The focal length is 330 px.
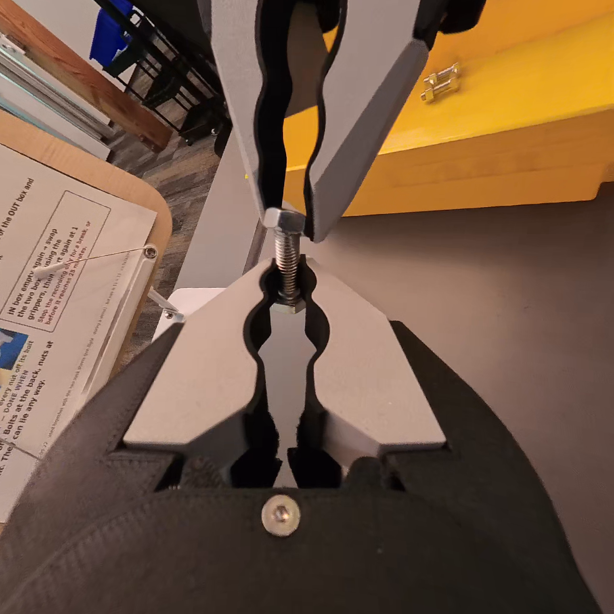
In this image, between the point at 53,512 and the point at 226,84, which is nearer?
the point at 53,512

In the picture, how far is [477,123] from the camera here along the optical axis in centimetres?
31.6

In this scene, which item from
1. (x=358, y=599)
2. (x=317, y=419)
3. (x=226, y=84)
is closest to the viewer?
(x=358, y=599)

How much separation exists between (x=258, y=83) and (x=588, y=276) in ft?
0.83

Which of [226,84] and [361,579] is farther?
[226,84]

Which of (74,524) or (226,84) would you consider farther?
(226,84)

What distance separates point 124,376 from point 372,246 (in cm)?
29.6

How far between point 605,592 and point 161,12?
3.392ft

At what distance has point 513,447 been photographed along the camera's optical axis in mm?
67

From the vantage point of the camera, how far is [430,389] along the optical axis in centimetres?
7.7

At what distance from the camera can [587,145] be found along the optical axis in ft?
0.63

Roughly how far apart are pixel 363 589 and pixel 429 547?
0.01 m

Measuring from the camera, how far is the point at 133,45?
66.94 inches

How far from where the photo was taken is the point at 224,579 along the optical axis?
0.149 feet

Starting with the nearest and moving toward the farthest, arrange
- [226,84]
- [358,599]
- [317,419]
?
[358,599] < [317,419] < [226,84]

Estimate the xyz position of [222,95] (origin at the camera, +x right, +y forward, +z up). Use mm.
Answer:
(-622, 2251, 1546)

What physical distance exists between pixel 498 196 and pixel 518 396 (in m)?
0.15

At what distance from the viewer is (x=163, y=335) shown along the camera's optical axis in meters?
0.09

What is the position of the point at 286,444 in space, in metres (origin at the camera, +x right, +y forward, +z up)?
(-0.021, 0.318, -0.130)

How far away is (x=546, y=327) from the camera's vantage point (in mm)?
238

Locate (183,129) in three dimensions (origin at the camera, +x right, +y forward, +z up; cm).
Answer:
(-95.4, 237.5, 136.8)

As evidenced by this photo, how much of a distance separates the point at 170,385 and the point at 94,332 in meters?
0.27

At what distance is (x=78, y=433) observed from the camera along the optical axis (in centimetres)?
6.5
